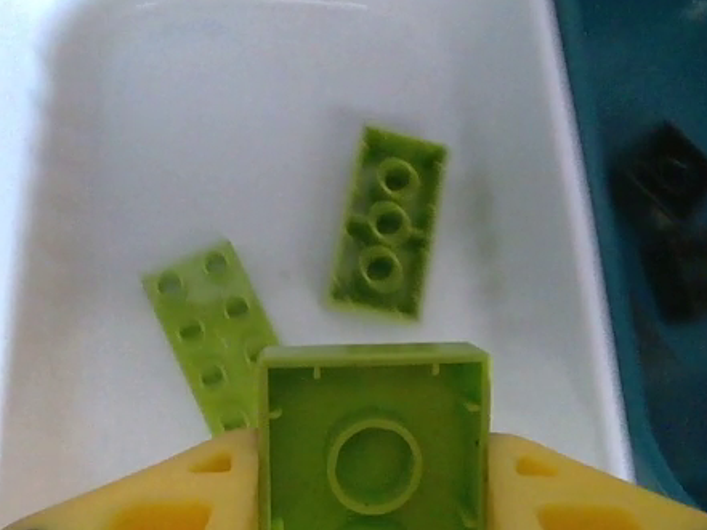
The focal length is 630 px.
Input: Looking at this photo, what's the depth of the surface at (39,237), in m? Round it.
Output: about 0.19 m
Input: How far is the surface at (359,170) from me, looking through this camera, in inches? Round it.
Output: about 8 in
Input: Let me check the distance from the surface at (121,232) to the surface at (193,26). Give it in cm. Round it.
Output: about 8 cm
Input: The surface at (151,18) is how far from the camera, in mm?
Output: about 229 mm
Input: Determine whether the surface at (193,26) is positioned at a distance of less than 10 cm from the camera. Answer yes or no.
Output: no
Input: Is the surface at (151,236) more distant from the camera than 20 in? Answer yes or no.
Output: no
